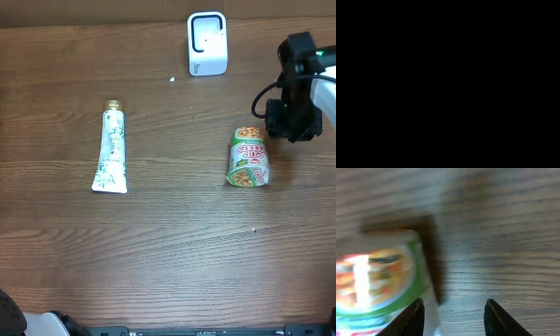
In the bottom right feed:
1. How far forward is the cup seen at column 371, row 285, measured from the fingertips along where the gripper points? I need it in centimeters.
1.7 centimeters.
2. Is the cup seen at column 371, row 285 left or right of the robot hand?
Left.
